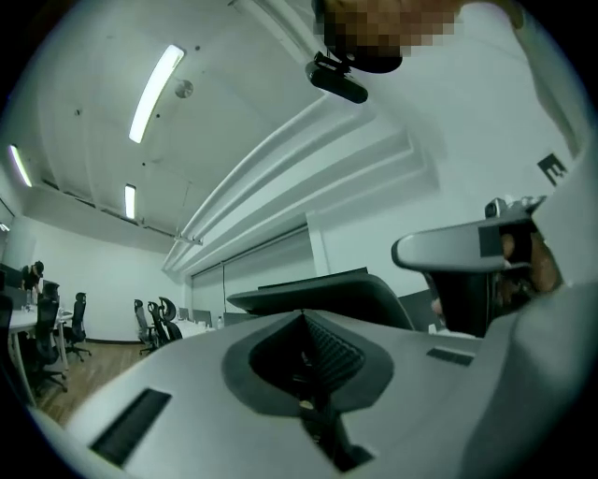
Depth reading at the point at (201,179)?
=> 209 centimetres
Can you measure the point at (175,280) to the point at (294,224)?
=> 392 centimetres
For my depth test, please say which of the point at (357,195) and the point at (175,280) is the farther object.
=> The point at (175,280)
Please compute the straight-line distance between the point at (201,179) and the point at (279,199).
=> 190 centimetres
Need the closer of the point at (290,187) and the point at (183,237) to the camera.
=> The point at (290,187)
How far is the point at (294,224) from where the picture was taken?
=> 134 centimetres
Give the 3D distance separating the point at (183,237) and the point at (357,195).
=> 212 centimetres
